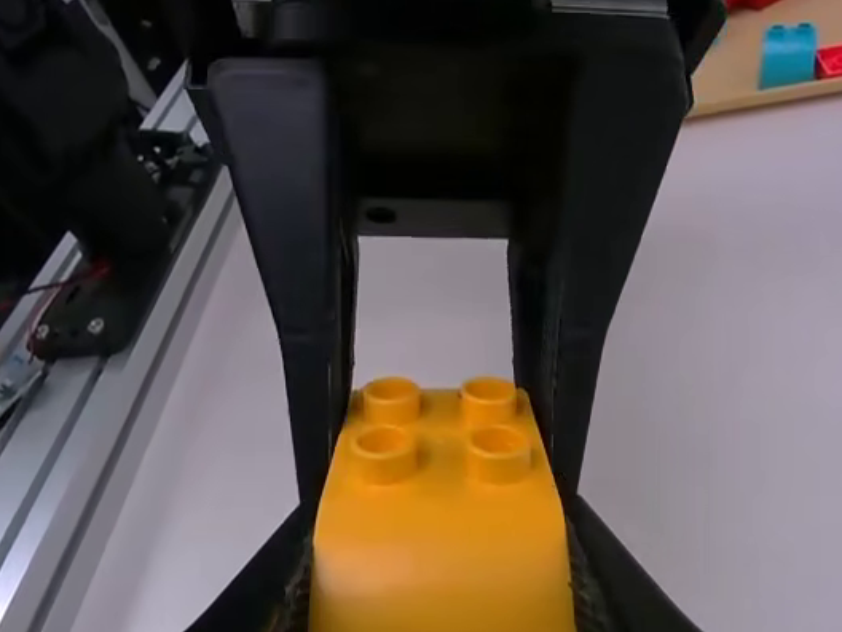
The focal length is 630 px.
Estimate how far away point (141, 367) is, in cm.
36.9
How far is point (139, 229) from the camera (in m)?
0.399
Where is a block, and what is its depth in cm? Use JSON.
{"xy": [440, 589], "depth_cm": 7.4}
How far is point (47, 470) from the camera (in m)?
0.325
